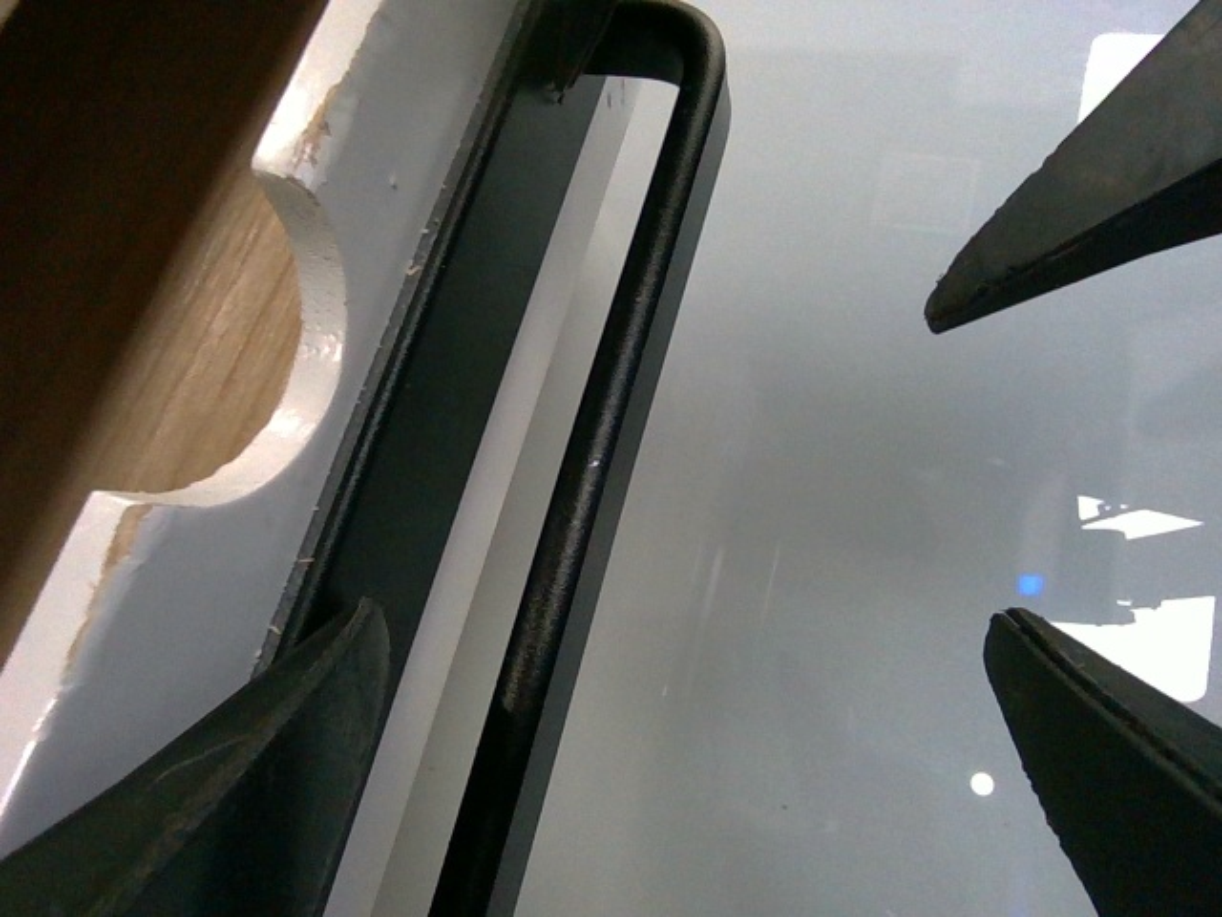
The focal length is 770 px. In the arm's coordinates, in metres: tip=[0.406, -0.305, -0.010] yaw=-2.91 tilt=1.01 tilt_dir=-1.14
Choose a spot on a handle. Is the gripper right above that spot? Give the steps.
Handle: pixel (594, 440)
Where the gripper would land: (777, 754)
Gap right in the image ≈ -0.007 m
Gap up in the image ≈ 0.022 m
Image right, in the arm's axes = (cos(yaw), sin(yaw)) = (cos(-2.91), sin(-2.91)) = (-0.973, -0.230)
Image up, in the arm's axes = (-sin(yaw), cos(yaw)) = (0.230, -0.973)
Move = gap right · image right + gap up · image up = -0.007 · (-0.973, -0.230) + 0.022 · (0.230, -0.973) = (0.012, -0.020) m
New position = tip + move = (0.406, -0.305) + (0.012, -0.020) = (0.418, -0.325) m
Distance to move = √(0.012² + (-0.020)²) = 0.023 m
Lined up (within 0.02 m)? 0.023 ≥ 0.02, so no
